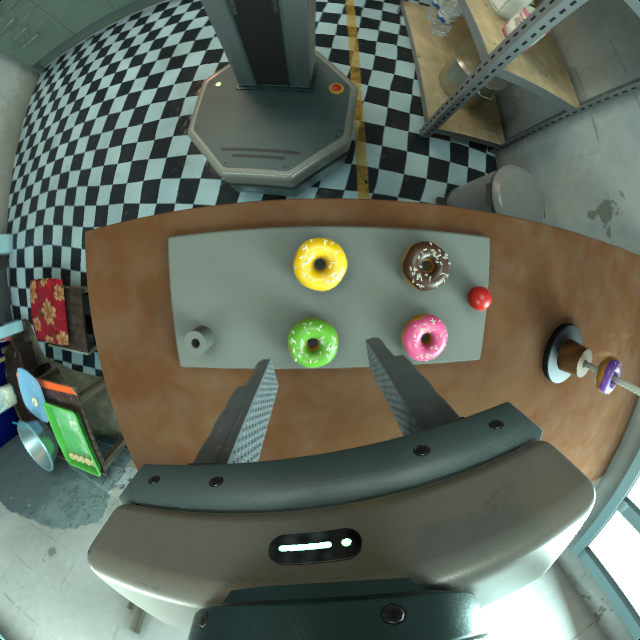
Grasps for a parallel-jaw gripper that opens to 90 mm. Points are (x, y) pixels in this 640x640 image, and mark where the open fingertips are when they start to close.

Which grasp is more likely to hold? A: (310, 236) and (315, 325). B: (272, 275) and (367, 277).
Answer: B

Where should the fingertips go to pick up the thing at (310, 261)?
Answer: [[300, 295], [340, 232]]

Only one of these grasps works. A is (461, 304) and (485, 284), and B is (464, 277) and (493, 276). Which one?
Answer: A

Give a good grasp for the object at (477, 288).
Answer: [[469, 318], [479, 275]]

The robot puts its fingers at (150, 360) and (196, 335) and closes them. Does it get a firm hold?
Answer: No

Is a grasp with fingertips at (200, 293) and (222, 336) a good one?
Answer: No

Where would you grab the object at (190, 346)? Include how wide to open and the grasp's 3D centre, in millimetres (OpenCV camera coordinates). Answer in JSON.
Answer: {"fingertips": [[188, 319], [215, 356]], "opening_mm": 46, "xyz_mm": [-119, 18, 256]}

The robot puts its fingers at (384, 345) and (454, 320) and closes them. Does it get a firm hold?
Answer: Yes

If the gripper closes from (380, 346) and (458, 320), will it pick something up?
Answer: Yes

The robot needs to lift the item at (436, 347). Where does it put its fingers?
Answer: [[401, 362], [440, 307]]

